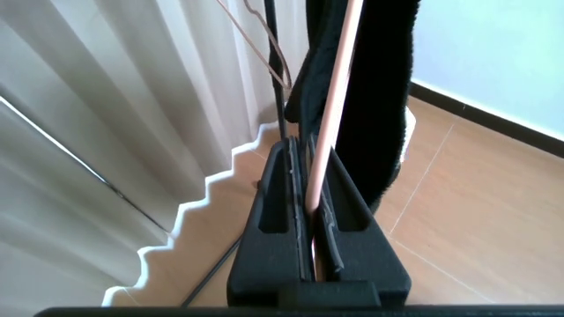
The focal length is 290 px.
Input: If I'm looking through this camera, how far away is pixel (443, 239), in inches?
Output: 46.7 inches
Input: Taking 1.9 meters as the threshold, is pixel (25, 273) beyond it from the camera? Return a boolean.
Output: False
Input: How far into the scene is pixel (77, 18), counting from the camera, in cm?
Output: 65.2 centimeters
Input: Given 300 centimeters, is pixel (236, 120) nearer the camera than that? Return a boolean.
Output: True
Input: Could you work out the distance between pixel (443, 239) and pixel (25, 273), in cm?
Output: 148.1 centimeters
